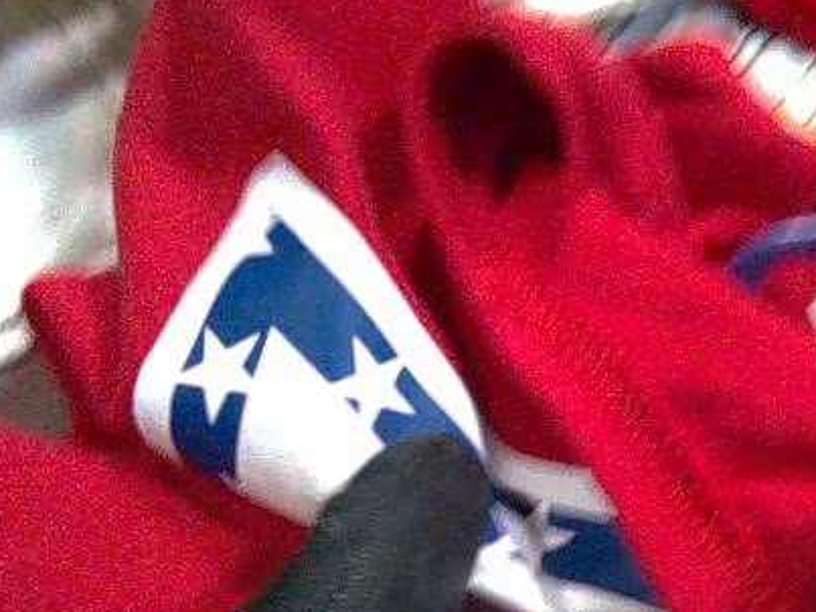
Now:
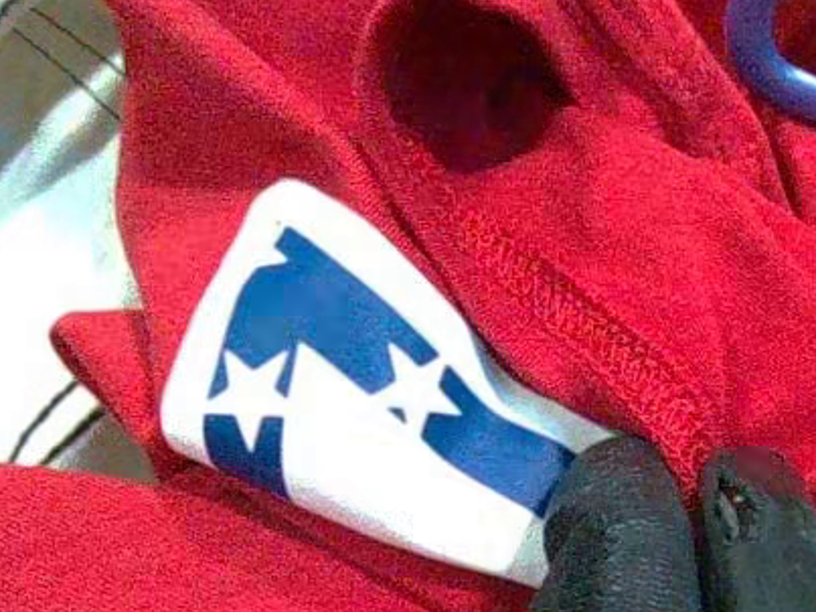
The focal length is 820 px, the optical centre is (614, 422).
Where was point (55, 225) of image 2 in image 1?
[1, 172]
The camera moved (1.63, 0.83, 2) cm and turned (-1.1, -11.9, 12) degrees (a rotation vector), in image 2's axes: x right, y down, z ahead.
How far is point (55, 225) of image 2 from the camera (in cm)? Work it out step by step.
Match in image 1: (1, 172)
Lens distortion: too large to triangulate
Estimated depth ≈ 15.3 cm
